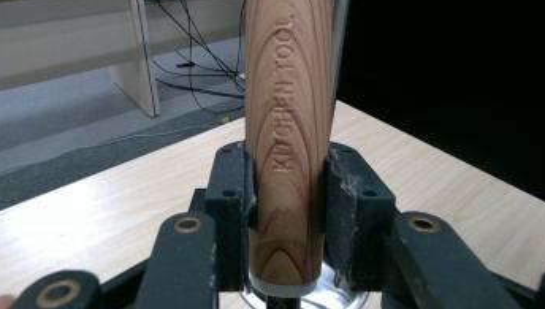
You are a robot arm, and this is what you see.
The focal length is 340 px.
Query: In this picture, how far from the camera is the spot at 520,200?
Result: around 491 millimeters
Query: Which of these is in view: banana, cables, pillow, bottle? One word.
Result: Cables
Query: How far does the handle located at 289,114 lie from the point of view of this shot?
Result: around 93 millimeters
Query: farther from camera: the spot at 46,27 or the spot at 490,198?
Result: the spot at 46,27
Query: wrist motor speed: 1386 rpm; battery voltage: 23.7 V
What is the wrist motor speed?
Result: The wrist motor speed is 1386 rpm.
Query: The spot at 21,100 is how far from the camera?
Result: around 1853 millimeters
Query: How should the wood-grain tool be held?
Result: Grip it firmly around the wood-grain handle so it doesn't slip or twist.
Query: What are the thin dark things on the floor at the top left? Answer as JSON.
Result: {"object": "cables"}
